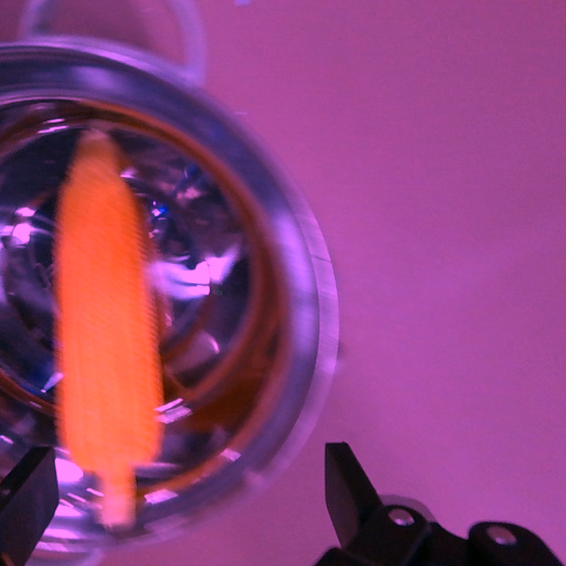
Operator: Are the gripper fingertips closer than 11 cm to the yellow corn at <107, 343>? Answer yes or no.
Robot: Yes.
